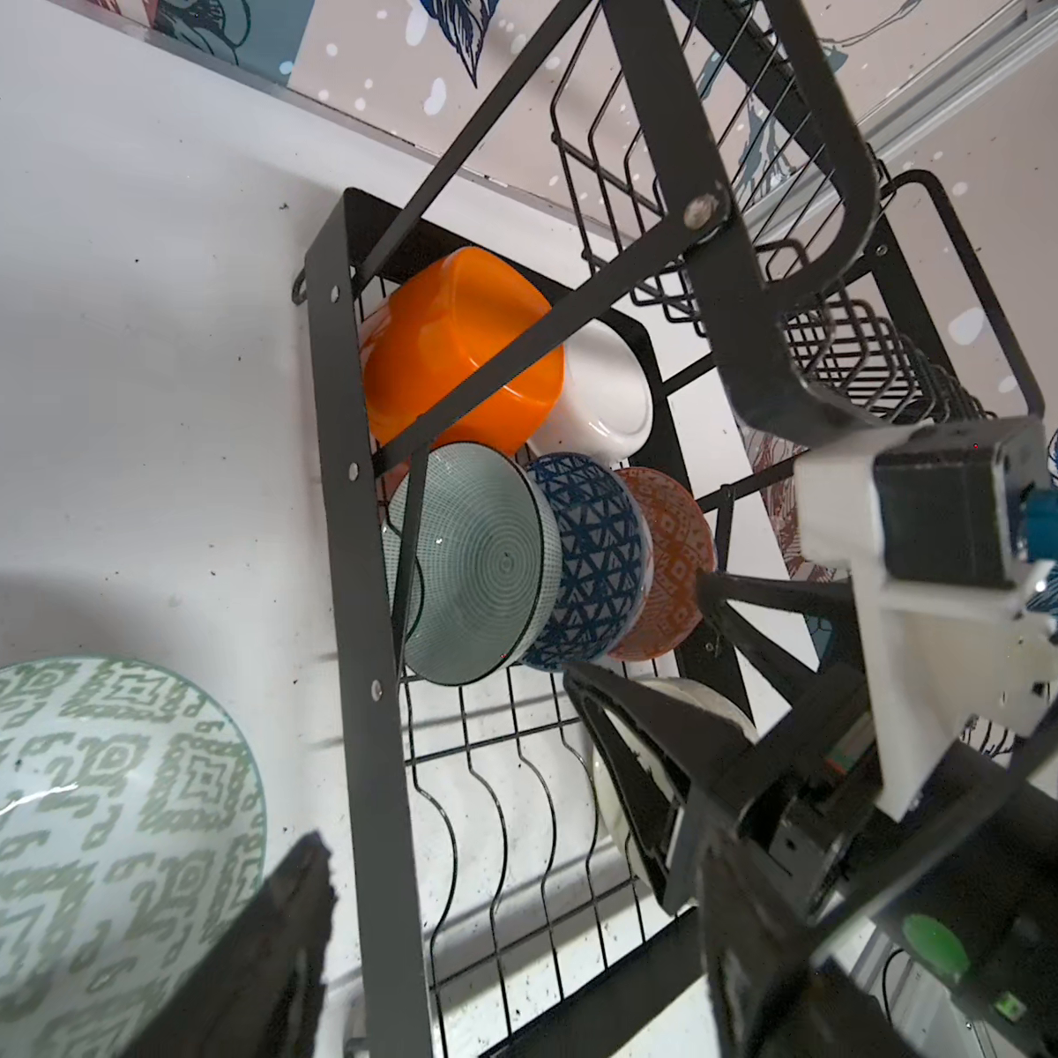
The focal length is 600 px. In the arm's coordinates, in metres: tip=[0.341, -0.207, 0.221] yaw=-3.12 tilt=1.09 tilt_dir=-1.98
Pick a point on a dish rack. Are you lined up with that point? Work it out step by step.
Dish rack: pixel (348, 512)
Spot straight below the gripper: (189, 853)
Gap right in the image ≈ 0.033 m
Gap up in the image ≈ 0.132 m
Image right, in the arm's axes = (cos(yaw), sin(yaw)) = (cos(-3.12), sin(-3.12)) = (-1.000, -0.022)
Image up, in the arm's axes = (-sin(yaw), cos(yaw)) = (0.022, -1.000)
Move = gap right × image right + gap up × image up = 0.033 × (-1.000, -0.022) + 0.132 × (0.022, -1.000) = (-0.030, -0.133) m
Target = tip + move = (0.341, -0.207) + (-0.030, -0.133) = (0.311, -0.340) m
Distance to move = √((-0.030)² + (-0.133)²) = 0.136 m
Lined up (within 0.02 m)? 0.136 ≥ 0.02, so no
